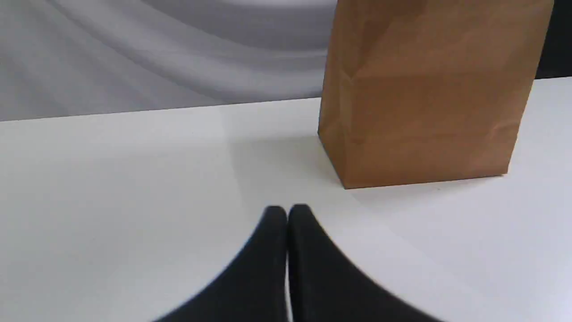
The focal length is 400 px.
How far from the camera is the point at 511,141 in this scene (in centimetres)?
51.4

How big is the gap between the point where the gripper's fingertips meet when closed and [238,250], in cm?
30.6

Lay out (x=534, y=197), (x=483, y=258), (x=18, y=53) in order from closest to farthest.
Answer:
(x=483, y=258) → (x=534, y=197) → (x=18, y=53)

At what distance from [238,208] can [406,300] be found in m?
0.206

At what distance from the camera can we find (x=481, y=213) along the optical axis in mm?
468

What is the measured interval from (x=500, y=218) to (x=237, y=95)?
36.03 inches

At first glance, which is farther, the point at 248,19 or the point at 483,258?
the point at 248,19

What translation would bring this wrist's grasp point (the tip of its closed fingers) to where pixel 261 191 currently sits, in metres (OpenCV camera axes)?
(-0.026, 0.038, 0.381)

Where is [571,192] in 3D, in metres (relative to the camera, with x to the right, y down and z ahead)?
(0.364, 0.068, 0.508)

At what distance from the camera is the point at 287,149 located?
1.961ft

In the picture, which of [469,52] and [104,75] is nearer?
[469,52]

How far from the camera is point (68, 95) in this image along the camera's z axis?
1164 millimetres

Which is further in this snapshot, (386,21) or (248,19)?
(248,19)

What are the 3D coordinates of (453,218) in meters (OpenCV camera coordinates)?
(0.196, 0.092, 0.460)

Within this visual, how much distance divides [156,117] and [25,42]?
0.653 metres

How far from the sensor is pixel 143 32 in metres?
1.129

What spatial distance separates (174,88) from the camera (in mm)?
1212

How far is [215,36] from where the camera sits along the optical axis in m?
1.164

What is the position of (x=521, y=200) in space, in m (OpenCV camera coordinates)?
(0.291, 0.076, 0.492)

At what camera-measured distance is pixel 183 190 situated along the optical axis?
0.503m

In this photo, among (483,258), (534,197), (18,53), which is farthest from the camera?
(18,53)

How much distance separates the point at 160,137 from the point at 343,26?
1.077 feet

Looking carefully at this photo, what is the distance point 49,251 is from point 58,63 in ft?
2.863

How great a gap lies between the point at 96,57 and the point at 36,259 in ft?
2.817

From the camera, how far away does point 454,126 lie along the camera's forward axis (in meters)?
0.487

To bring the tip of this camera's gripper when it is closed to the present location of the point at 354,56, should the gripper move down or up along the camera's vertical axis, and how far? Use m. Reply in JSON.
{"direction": "up", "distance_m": 0.119}

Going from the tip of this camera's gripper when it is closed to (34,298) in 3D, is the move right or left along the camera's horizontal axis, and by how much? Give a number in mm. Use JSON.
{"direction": "left", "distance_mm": 220}
